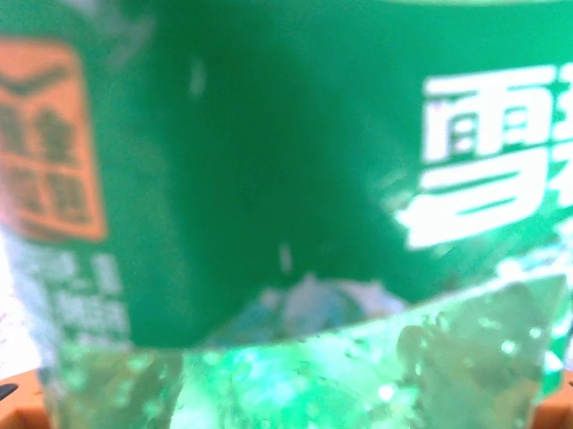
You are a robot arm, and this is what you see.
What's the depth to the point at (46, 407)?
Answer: The camera is 60 millimetres from the point at (46, 407).
